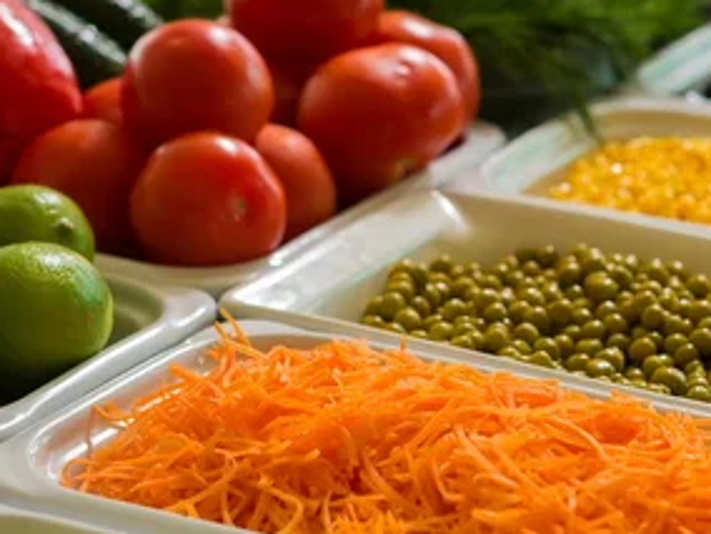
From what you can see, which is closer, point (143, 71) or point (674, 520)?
point (674, 520)

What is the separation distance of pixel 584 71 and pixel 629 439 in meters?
1.06

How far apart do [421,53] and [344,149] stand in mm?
147

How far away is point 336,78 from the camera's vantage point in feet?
7.04

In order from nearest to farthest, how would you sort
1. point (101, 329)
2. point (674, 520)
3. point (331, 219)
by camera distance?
point (674, 520) → point (101, 329) → point (331, 219)

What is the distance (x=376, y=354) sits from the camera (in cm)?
169

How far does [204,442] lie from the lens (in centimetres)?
154

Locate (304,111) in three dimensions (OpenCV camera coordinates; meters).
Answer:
(-0.05, -0.16, 2.16)

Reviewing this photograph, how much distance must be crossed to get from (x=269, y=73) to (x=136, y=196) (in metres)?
0.26

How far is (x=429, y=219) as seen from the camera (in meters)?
2.14

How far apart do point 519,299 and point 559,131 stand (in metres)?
0.52

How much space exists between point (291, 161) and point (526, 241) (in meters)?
0.28

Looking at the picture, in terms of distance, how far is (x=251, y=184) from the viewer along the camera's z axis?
1941 millimetres

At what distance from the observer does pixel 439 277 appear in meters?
2.00

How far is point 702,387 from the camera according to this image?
1761 mm

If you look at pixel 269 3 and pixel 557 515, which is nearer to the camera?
pixel 557 515

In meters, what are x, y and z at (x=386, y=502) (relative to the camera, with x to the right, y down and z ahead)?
(0.02, 0.17, 1.47)

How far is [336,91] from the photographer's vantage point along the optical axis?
214 centimetres

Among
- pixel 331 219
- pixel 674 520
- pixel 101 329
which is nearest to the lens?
pixel 674 520

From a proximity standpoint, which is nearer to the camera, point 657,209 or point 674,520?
point 674,520

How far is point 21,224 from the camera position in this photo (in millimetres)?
1781

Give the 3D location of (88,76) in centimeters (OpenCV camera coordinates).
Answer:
(-29, -20, 221)

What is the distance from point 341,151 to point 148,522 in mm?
771
